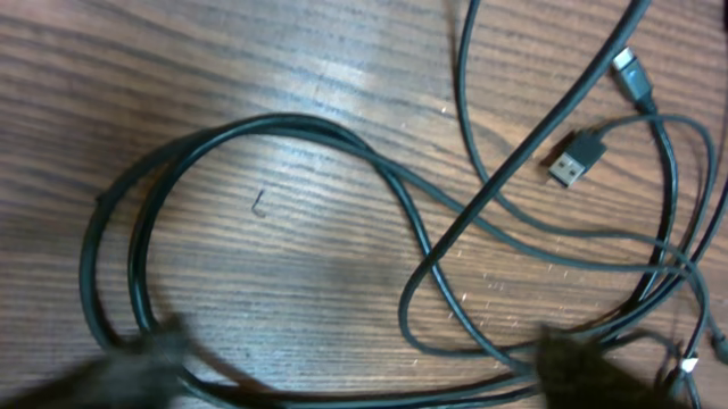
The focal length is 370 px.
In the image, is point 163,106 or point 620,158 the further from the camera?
point 620,158

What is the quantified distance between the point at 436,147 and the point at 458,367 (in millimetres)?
110

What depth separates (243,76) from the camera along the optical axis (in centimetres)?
12.4

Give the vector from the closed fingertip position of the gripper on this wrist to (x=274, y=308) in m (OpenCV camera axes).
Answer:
(-0.034, 0.006, 0.048)

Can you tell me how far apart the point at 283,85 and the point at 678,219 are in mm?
244

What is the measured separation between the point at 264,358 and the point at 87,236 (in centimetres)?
7.6

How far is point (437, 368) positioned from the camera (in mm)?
178

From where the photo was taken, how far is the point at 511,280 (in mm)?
184

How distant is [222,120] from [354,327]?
0.320ft

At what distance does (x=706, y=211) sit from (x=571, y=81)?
0.146 metres

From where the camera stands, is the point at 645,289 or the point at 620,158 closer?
the point at 620,158

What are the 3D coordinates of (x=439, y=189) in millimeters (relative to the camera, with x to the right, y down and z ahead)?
(32, -7, 159)

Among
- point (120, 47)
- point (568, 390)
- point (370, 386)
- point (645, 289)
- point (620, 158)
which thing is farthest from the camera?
point (645, 289)

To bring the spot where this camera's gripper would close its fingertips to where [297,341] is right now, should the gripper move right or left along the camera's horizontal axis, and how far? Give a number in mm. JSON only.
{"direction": "left", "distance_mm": 26}

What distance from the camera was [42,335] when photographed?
0.386 ft

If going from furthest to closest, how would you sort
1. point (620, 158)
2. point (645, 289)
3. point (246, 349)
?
point (645, 289) > point (620, 158) > point (246, 349)

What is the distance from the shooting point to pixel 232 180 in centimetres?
12.9

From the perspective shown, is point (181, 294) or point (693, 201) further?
point (693, 201)

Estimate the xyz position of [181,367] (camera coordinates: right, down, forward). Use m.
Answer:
(-0.044, 0.039, 0.088)

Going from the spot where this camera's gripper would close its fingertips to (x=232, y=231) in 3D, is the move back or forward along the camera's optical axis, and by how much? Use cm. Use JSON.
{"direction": "forward", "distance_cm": 3.7}

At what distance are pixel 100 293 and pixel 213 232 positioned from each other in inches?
1.59

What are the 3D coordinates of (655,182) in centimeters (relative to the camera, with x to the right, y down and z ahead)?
(16.6, -1.3, 20.9)

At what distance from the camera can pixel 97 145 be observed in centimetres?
11.3

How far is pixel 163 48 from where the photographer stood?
0.114 meters

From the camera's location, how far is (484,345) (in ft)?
0.574

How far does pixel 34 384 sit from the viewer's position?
120 mm

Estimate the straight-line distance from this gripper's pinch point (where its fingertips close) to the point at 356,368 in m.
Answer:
0.077
